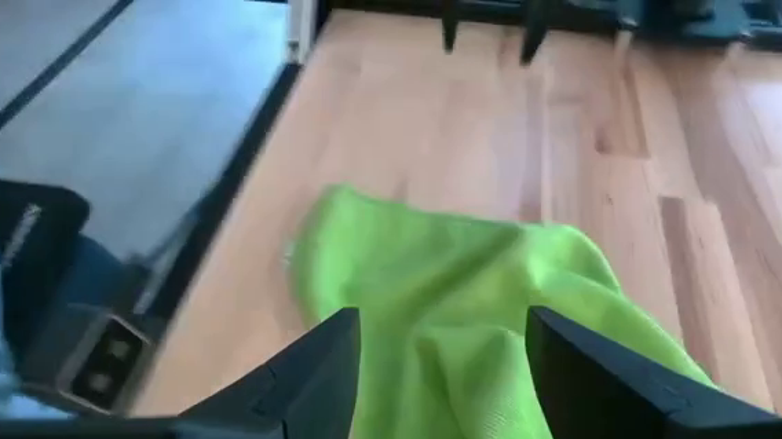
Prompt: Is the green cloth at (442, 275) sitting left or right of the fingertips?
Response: right

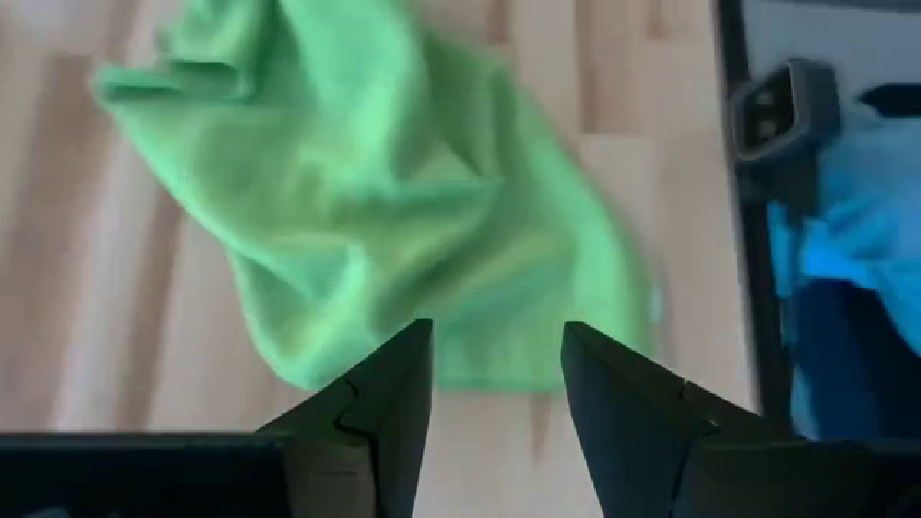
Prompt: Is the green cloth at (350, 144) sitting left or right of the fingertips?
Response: left

